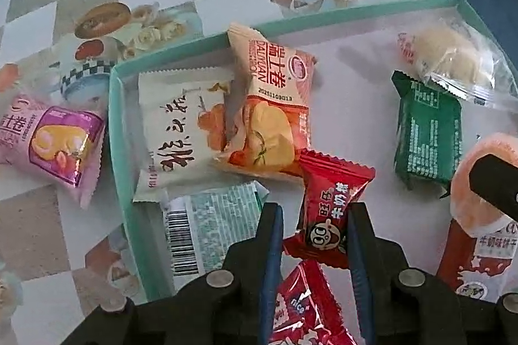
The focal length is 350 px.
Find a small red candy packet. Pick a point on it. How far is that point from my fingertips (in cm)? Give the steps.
Where the fingertips would meet: at (309, 214), depth ≈ 13.1 cm
Small red candy packet: at (335, 183), depth ≈ 12.6 cm
Forward = object depth − fingertip depth = 12.6 − 13.1 = -0.5 cm
Right of the fingertips ≈ 0.9 cm
Down from the fingertips ≈ -1.3 cm
Total distance = √(forward² + right² + down²) = √((-0.5)² + 0.9² + (-1.3)²) = 1.7 cm
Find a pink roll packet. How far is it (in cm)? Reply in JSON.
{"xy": [56, 142], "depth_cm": 16.9}
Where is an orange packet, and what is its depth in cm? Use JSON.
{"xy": [269, 140], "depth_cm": 18.6}
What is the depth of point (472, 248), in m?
0.171
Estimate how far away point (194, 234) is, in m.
0.163
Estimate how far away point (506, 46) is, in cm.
30.8
